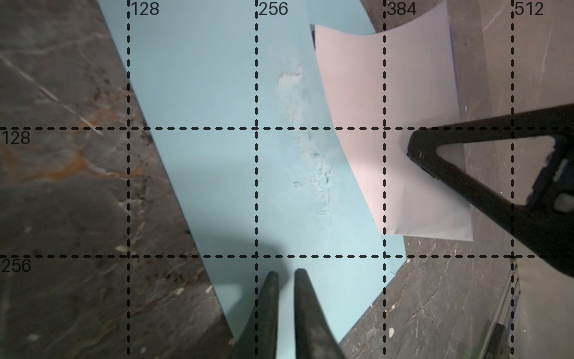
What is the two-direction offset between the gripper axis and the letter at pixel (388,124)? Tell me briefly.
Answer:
Approximately 6.6 cm to the right and 5.5 cm up.
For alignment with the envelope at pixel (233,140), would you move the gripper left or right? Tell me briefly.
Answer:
Confirmed: left.
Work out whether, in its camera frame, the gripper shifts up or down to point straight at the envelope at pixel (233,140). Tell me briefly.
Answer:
Head up to aim at the envelope at pixel (233,140).
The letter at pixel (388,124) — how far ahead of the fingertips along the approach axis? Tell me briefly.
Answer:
Roughly 6.3 cm ahead of the tips.
